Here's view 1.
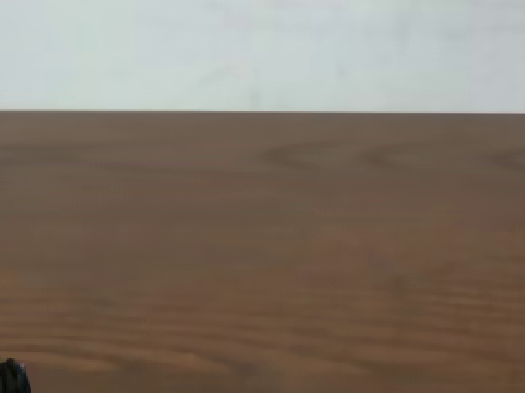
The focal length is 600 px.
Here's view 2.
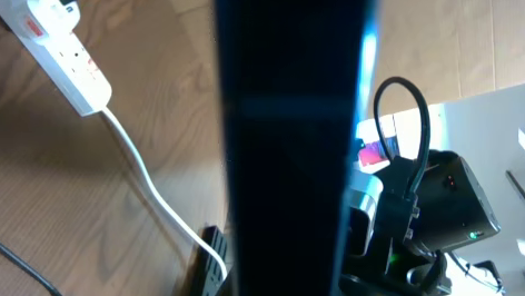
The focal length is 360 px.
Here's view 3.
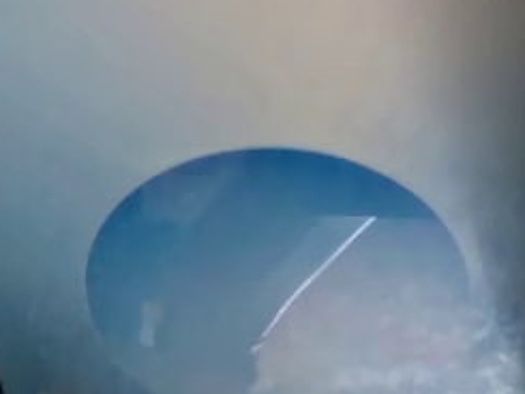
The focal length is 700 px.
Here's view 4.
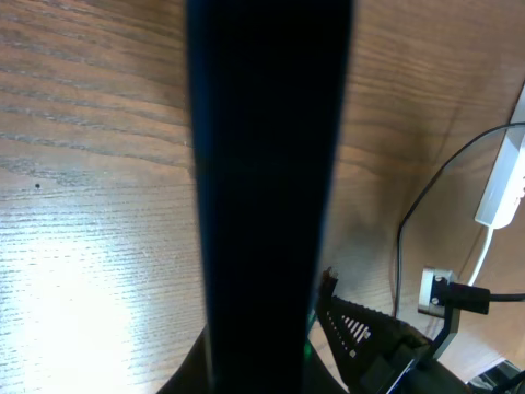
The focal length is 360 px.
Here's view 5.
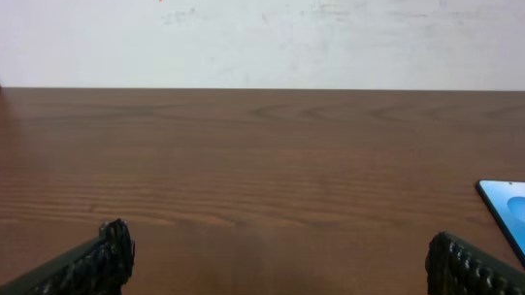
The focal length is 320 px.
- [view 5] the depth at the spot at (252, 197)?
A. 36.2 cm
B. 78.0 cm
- A
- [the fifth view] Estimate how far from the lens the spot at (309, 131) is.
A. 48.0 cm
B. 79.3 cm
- A
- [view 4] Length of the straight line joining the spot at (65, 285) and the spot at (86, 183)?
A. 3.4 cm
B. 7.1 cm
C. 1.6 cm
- B
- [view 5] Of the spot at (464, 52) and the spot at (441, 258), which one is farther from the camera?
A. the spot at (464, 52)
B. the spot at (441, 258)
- A
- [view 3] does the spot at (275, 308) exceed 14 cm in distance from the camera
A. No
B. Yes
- A
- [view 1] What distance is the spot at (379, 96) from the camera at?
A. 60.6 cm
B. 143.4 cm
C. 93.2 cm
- A
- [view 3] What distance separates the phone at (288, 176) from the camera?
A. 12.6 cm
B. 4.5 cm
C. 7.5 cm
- C
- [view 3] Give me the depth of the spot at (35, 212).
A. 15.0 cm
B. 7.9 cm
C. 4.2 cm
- B
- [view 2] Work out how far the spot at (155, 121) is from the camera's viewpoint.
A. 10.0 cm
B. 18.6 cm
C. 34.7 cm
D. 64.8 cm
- D
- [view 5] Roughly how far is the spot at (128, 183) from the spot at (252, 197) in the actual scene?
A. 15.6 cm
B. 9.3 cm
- A
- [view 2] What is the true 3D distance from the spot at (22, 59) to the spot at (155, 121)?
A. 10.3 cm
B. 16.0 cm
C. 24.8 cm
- C
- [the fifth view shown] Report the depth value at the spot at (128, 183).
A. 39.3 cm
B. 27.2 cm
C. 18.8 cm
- A
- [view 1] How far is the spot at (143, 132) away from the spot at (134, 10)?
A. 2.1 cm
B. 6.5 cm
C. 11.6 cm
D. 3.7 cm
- C
